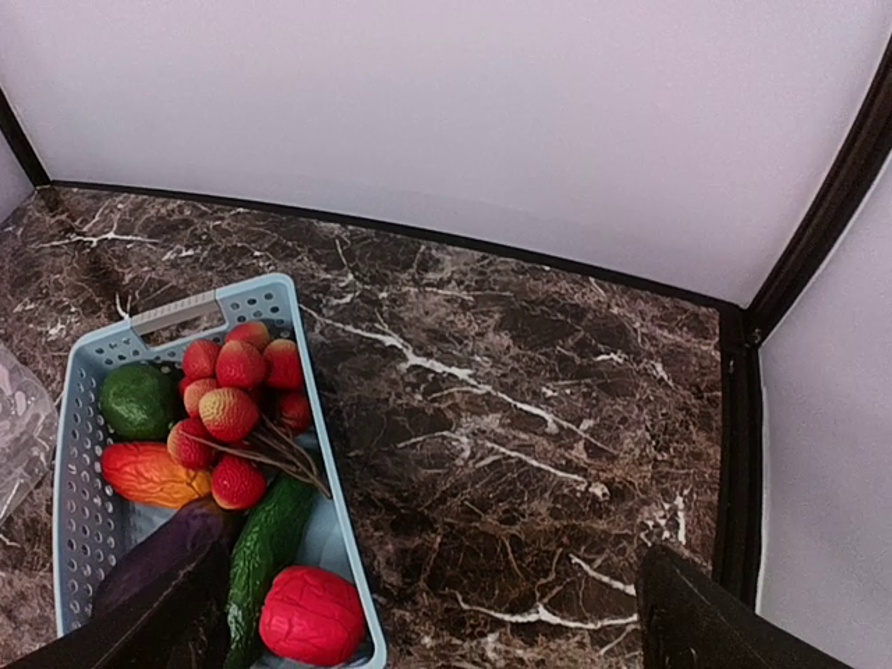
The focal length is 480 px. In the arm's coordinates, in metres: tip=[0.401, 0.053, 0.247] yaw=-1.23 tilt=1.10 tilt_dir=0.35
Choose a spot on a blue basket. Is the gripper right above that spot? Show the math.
Blue basket: pixel (84, 420)
Going straight down, the gripper lands at: (442, 625)
Gap right in the image ≈ -0.287 m
Gap up in the image ≈ 0.118 m
Image right, in the arm's axes = (cos(yaw), sin(yaw)) = (cos(-1.23), sin(-1.23)) = (0.334, -0.942)
Image up, in the arm's axes = (-sin(yaw), cos(yaw)) = (0.942, 0.334)
Move = gap right × image right + gap up × image up = -0.287 × (0.334, -0.942) + 0.118 × (0.942, 0.334) = (0.015, 0.310) m
Goal = tip + move = (0.401, 0.053) + (0.015, 0.310) = (0.416, 0.363) m
Length of the move = √(0.015² + 0.310²) = 0.310 m
Lined up (within 0.02 m)? 0.310 ≥ 0.02, so no
